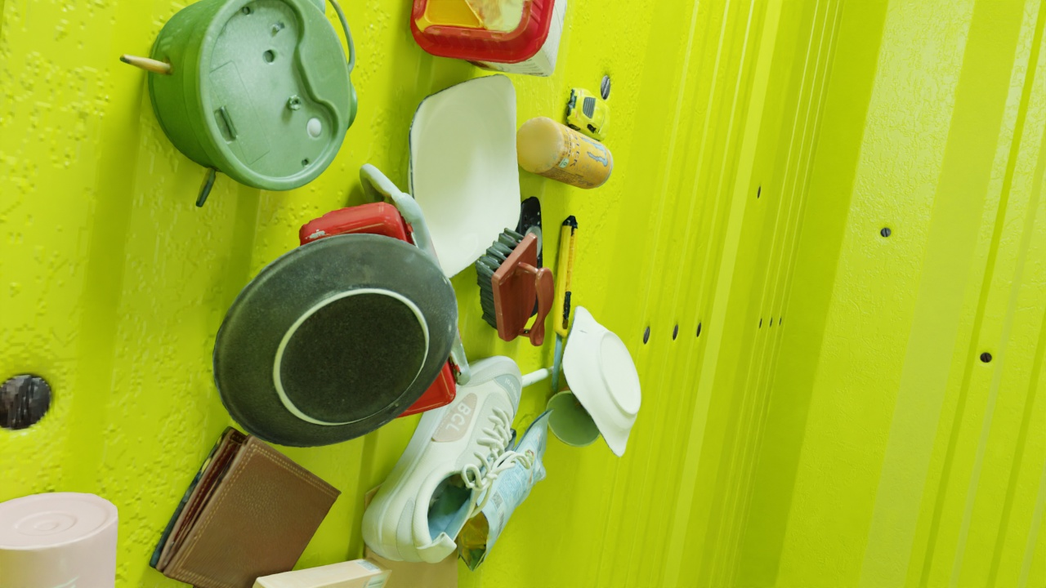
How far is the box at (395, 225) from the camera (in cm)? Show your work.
Edges: (338, 209), (450, 403)
Physical span across the view ≈ 18.2 cm
Apparent span = √((450 - 338)² + (403 - 209)²) = 224 px
Focal length ≈ 750 px
Distance from the camera = focal length · physical span / apparent span = 750 · 18.2 / 224 = 60.9 cm
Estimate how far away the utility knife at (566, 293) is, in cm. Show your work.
Edges: (569, 215), (556, 392)
Physical span across the view ≈ 21.7 cm
Apparent span = √((569 - 556)² + (392 - 215)²) = 177 px
Distance from the camera = focal length · physical span / apparent span = 750 · 21.7 / 177 = 91.9 cm
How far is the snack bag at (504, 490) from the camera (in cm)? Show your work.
Edges: (550, 413), (463, 561)
Physical span across the view ≈ 19.4 cm
Apparent span = √((550 - 463)² + (561 - 413)²) = 172 px
Distance from the camera = focal length · physical span / apparent span = 750 · 19.4 / 172 = 84.6 cm
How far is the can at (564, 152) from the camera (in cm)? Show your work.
Edges: (516, 137), (612, 168)
Physical span across the view ≈ 11.1 cm
Apparent span = √((612 - 516)² + (168 - 137)²) = 101 px
Distance from the camera = focal length · physical span / apparent span = 750 · 11.1 / 101 = 82.4 cm
